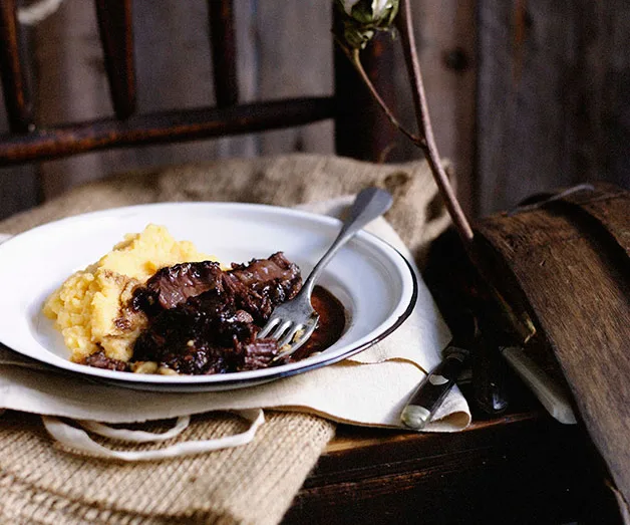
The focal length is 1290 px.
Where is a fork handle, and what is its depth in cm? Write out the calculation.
Pixel: (352, 226)
Edges: (300, 292), (382, 190)
Apparent size = √((382 − 300)² + (292 − 190)²) = 131 px
Physical size ≈ 9.1 cm
Distance from the camera = focal length × physical size / apparent size = 1290 × 9.1 / 131 = 89.6 cm
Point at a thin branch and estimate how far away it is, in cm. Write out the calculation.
Pixel: (376, 95)
Edges: (338, 40), (422, 148)
Apparent size = √((422 − 338)² + (148 − 40)²) = 137 px
Physical size ≈ 8.6 cm
Distance from the camera = focal length × physical size / apparent size = 1290 × 8.6 / 137 = 81.0 cm
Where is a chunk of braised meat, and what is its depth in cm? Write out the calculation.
Pixel: (213, 314)
Edges: (136, 340), (301, 284)
Apparent size = √((301 − 136)² + (340 − 284)²) = 174 px
Physical size ≈ 9.8 cm
Distance from the camera = focal length × physical size / apparent size = 1290 × 9.8 / 174 = 72.7 cm
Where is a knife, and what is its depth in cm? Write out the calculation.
Pixel: (434, 388)
Edges: (407, 427), (462, 348)
Apparent size = √((462 − 407)² + (427 − 348)²) = 96 px
Physical size ≈ 5.4 cm
Distance from the camera = focal length × physical size / apparent size = 1290 × 5.4 / 96 = 72.6 cm
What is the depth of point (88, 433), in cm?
70.6
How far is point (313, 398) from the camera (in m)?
0.711
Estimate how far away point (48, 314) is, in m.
0.764
